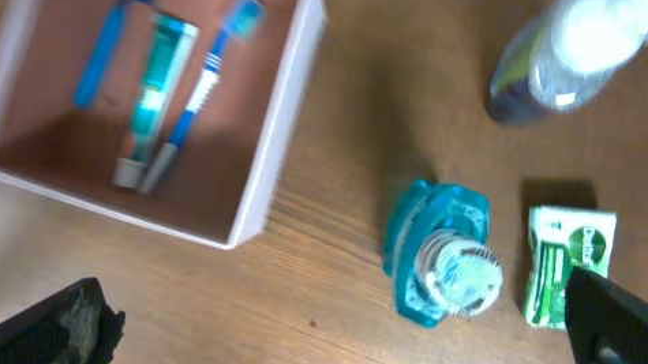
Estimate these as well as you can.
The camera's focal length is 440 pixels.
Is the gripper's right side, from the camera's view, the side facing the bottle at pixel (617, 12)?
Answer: yes
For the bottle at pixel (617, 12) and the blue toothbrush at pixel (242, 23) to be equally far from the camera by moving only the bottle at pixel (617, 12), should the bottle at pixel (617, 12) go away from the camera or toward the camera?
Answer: away from the camera
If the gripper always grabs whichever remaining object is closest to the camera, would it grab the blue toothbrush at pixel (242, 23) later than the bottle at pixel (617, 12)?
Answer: yes
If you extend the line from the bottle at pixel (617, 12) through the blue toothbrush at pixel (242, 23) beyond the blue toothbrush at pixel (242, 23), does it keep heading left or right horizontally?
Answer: left
